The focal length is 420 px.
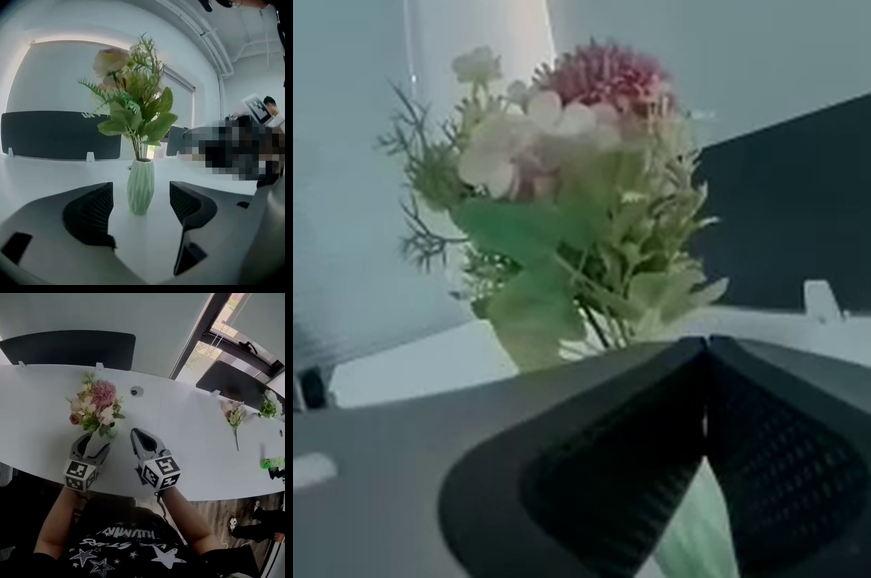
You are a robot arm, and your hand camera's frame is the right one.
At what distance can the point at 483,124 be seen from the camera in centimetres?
16.7

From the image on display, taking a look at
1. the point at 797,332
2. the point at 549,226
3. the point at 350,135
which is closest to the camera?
the point at 549,226

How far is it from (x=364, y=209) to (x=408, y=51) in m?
0.432

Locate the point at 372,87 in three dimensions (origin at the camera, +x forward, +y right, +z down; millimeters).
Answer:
(1029, -580, -475)

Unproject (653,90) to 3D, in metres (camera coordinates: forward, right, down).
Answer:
(0.171, 0.028, -0.087)

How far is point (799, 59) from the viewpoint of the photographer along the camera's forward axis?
0.504 meters

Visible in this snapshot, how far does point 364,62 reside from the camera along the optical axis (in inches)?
39.84

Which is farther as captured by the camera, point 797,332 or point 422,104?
point 422,104

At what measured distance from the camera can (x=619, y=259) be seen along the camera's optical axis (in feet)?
0.563

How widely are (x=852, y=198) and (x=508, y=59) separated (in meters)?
1.082

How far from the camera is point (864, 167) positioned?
13.34 inches

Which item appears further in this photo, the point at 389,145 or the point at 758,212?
the point at 389,145

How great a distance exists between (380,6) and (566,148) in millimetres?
1224

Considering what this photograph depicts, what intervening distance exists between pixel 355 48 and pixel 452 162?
113.2 cm

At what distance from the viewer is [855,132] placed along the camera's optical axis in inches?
12.98

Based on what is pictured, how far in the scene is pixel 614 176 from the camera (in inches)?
6.35

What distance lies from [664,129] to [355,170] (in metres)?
1.091

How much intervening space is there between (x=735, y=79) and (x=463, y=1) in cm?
89.8

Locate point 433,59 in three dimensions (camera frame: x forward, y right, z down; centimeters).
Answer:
(106.1, -44.2, -58.3)

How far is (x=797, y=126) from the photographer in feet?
1.268

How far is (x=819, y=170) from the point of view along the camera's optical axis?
0.387 metres

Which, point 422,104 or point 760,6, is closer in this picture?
point 760,6

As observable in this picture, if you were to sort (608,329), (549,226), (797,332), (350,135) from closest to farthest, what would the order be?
(549,226)
(608,329)
(797,332)
(350,135)
